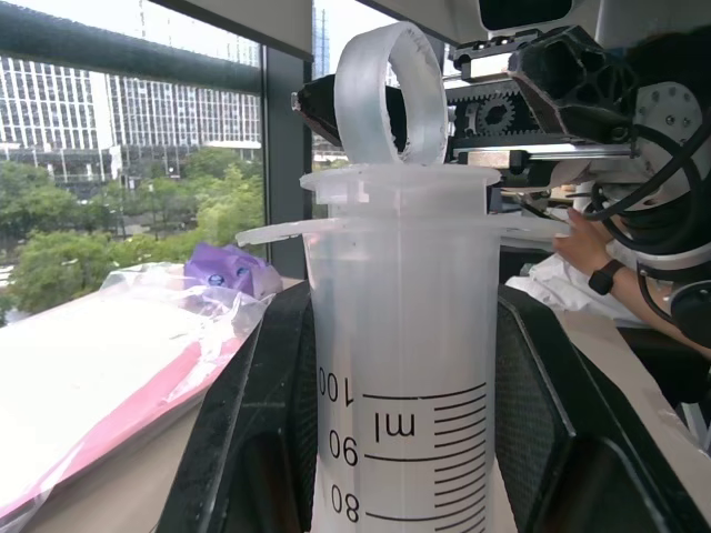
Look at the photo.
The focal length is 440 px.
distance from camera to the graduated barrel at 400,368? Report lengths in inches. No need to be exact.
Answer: about 3in
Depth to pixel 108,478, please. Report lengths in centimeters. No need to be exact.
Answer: about 29cm
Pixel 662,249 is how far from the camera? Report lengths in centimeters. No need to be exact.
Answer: about 28cm
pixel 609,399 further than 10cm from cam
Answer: no
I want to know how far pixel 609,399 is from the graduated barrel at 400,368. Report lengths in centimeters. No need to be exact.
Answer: about 3cm
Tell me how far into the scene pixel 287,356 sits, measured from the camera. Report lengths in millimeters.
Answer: about 72mm
